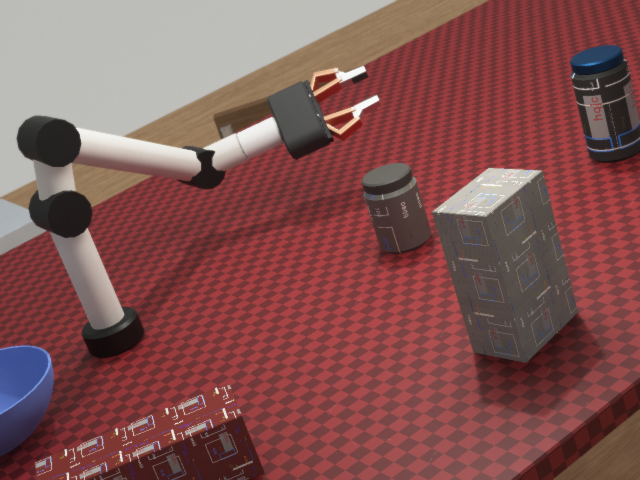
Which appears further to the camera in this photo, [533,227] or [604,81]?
[604,81]

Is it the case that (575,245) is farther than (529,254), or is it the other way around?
(575,245)

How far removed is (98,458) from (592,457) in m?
1.611

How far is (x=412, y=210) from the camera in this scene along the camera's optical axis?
4.705 feet

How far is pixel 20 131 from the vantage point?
4.536 ft

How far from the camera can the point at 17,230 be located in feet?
10.287

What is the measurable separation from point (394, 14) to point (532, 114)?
490.0 centimetres

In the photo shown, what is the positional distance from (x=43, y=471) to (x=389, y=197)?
1.792ft

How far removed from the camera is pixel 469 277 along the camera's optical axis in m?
1.137

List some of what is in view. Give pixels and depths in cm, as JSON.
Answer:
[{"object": "jar", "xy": [606, 103], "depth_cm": 146.9}]

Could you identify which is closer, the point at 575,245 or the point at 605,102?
the point at 575,245

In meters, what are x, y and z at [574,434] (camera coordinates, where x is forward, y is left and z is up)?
(1.022, -0.225, -0.172)

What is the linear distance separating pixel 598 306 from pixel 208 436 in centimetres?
42.6

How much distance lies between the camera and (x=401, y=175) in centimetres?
142.1

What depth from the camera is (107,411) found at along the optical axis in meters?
1.321

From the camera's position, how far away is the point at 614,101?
57.79 inches

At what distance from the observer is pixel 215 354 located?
53.79 inches

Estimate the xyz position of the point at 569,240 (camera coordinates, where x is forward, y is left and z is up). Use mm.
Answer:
(1351, -292, -1)
